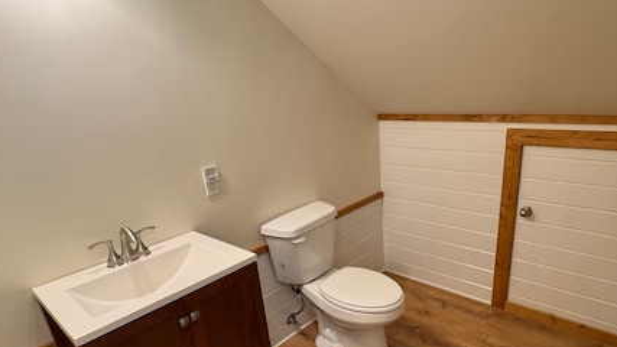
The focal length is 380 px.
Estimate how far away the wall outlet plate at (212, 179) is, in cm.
161.9
